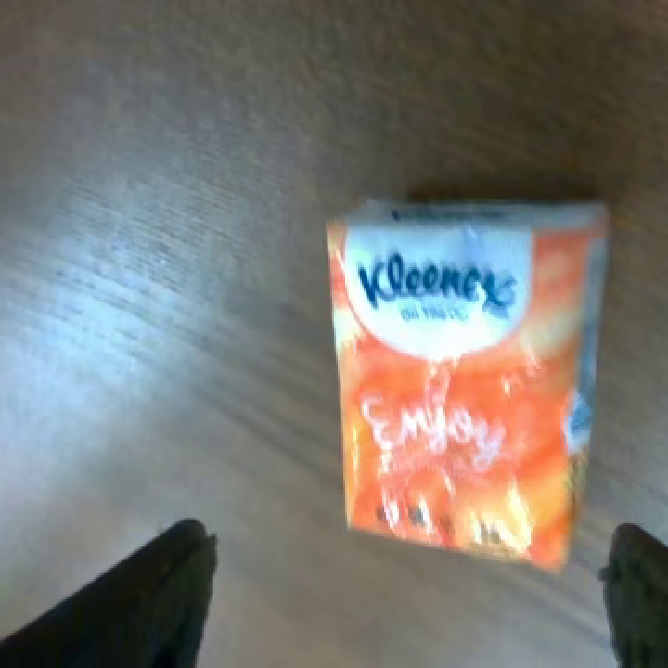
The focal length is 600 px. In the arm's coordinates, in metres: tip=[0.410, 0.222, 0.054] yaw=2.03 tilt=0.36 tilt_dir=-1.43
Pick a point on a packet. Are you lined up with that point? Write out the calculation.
Packet: at (468, 281)
Spot straight below the gripper: (459, 458)
Gap right in the image ~ 0.001 m
Gap up in the image ~ 0.036 m
Image right, in the arm's axes = (cos(yaw), sin(yaw)) = (cos(2.03), sin(2.03)) = (-0.443, 0.896)
Image up, in the arm's axes = (-sin(yaw), cos(yaw)) = (-0.896, -0.443)
Move = gap right * image right + gap up * image up = 0.001 * (-0.443, 0.896) + 0.036 * (-0.896, -0.443) = (-0.033, -0.015) m
New position = tip + move = (0.410, 0.222) + (-0.033, -0.015) = (0.377, 0.207) m
Length of the move = sqrt((-0.033)**2 + (-0.015)**2) = 0.036 m
Lined up (within 0.02 m)? 0.036 >= 0.02, so no
